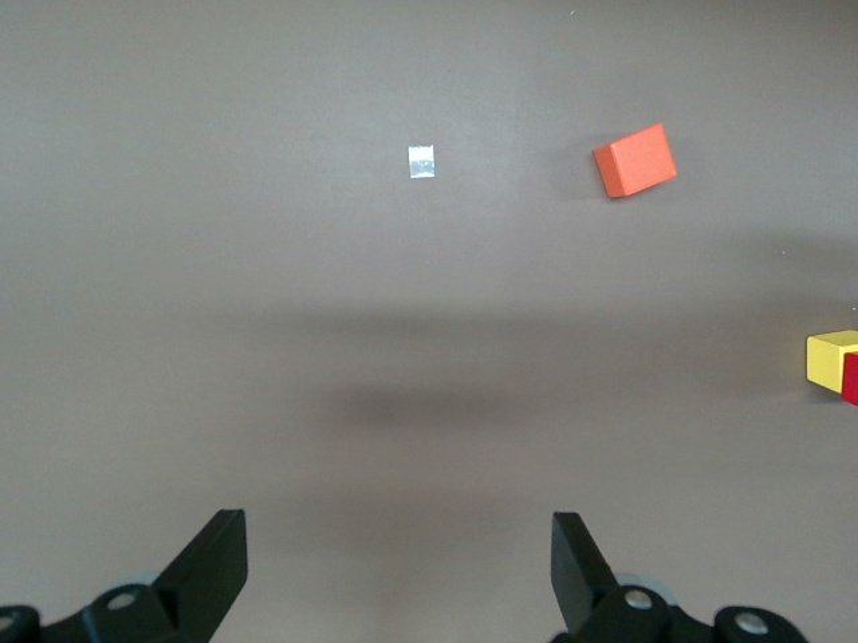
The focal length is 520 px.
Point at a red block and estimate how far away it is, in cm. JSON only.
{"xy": [636, 161], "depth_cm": 46.3}
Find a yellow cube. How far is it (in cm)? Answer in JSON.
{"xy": [826, 348], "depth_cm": 52.2}
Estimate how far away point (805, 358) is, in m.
0.550
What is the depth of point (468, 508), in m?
0.581
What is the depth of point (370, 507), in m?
0.580
